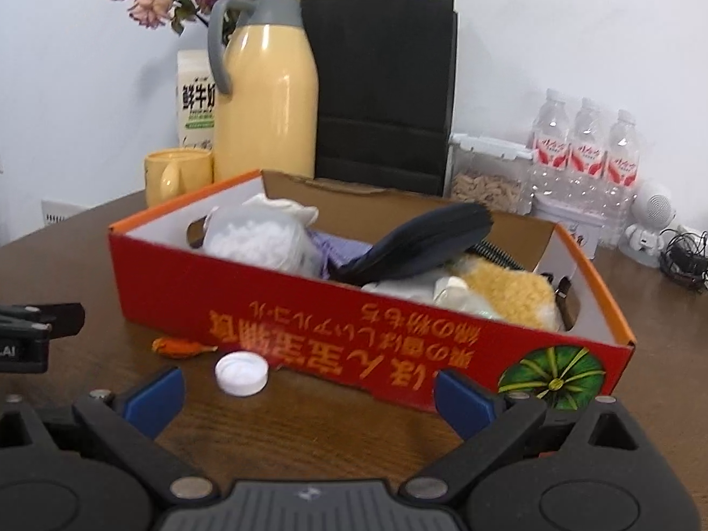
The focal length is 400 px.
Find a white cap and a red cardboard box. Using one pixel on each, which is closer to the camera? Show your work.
White cap: at (243, 372), depth ≈ 22.2 cm
Red cardboard box: at (383, 345), depth ≈ 20.0 cm
Depths: 20.0 < 22.2
Closer to the camera: red cardboard box
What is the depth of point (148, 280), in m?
0.247
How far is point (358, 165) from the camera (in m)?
0.575
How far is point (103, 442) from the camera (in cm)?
6.6
